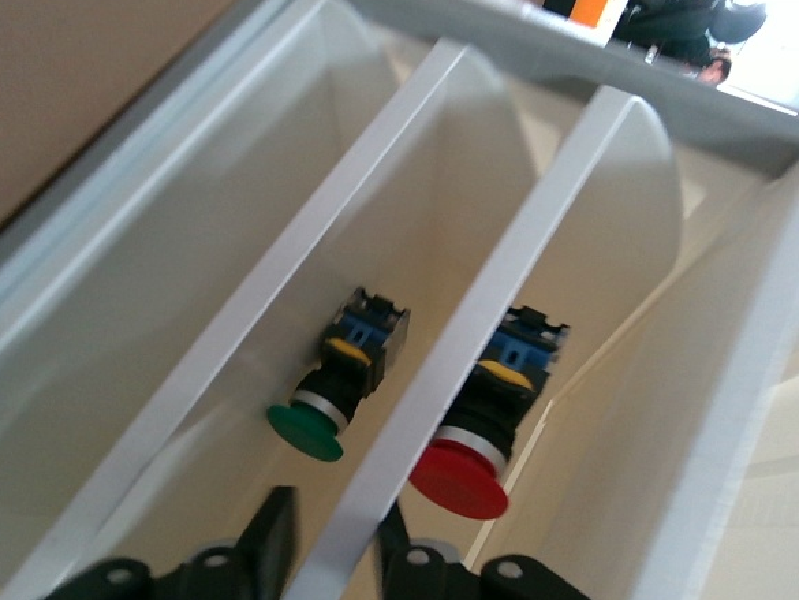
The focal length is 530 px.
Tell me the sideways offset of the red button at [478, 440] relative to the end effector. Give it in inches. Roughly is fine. 2 right
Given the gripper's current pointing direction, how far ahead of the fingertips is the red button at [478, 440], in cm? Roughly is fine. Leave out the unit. 3
